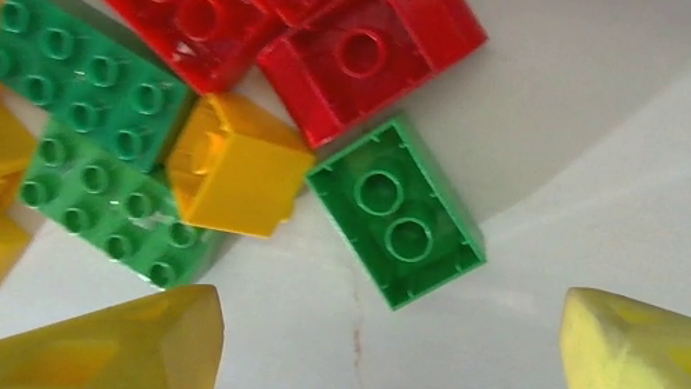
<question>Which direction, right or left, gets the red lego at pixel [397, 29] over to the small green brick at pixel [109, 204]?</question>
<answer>Left</answer>
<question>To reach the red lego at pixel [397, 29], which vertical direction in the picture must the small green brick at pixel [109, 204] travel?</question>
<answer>Up</answer>
